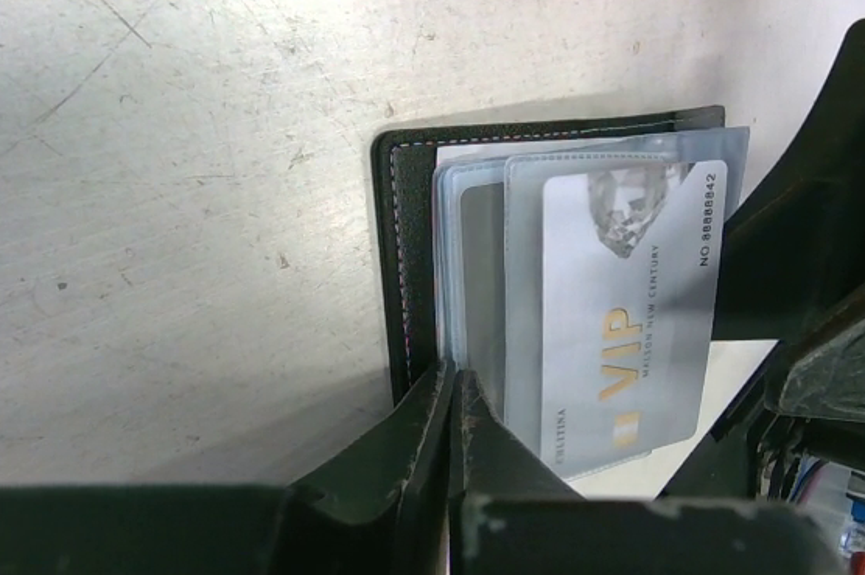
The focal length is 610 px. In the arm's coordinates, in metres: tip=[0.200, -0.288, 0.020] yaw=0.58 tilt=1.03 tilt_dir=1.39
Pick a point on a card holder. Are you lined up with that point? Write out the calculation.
Card holder: pixel (403, 154)
Where the gripper would land, going straight down: (435, 374)
Error right in the picture ≈ -0.013 m
Error up in the picture ≈ 0.054 m
Picture right, in the arm's axes = (cos(yaw), sin(yaw)) = (cos(0.58), sin(0.58)) = (0.836, 0.548)
Picture up, in the arm's axes = (-sin(yaw), cos(yaw)) = (-0.548, 0.836)
Move = error right * picture right + error up * picture up = -0.013 * (0.836, 0.548) + 0.054 * (-0.548, 0.836) = (-0.040, 0.038) m
Goal = tip + move = (0.200, -0.288) + (-0.040, 0.038) = (0.160, -0.250) m
Length of the move = sqrt((-0.040)^2 + 0.038^2) = 0.055 m
Lined up (within 0.02 m)? 0.055 >= 0.02, so no
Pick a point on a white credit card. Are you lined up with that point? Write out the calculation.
White credit card: pixel (630, 233)
Where the gripper would land, going straight down: (435, 374)
Error right in the picture ≈ 0.039 m
Error up in the picture ≈ 0.036 m
Picture right, in the arm's axes = (cos(yaw), sin(yaw)) = (cos(0.58), sin(0.58)) = (0.836, 0.548)
Picture up, in the arm's axes = (-sin(yaw), cos(yaw)) = (-0.548, 0.836)
Move = error right * picture right + error up * picture up = 0.039 * (0.836, 0.548) + 0.036 * (-0.548, 0.836) = (0.013, 0.051) m
Goal = tip + move = (0.200, -0.288) + (0.013, 0.051) = (0.213, -0.237) m
Length of the move = sqrt(0.013^2 + 0.051^2) = 0.053 m
Lined up (within 0.02 m)? 0.053 >= 0.02, so no
